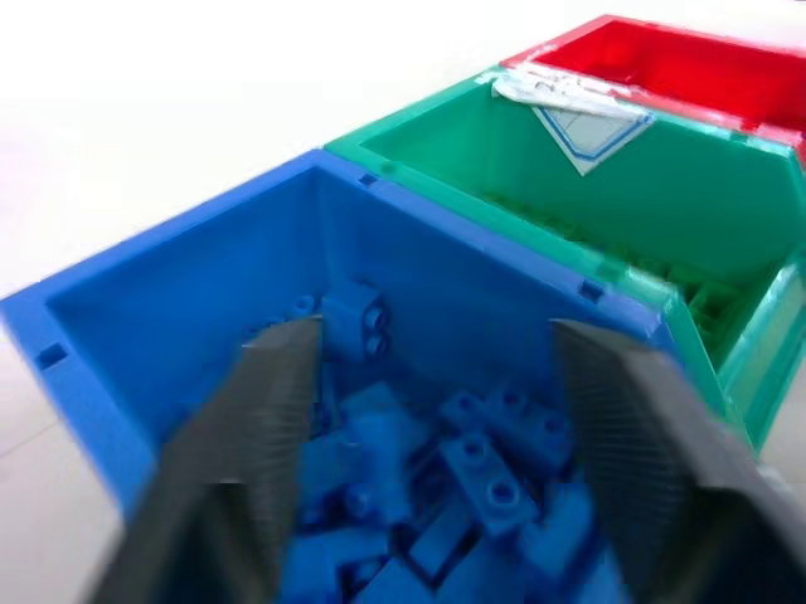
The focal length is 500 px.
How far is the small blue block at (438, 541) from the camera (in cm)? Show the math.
True span ≈ 2.2 cm
Opposite edges: (419, 566), (466, 507)
Span in the image = √((466 - 419)² + (566 - 507)²) = 75 px
Depth = focal length · true span / span in the image = 500 · 2.2 / 75 = 14.7 cm
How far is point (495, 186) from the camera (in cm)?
32.2
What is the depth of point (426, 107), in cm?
24.1
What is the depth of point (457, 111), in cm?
26.3
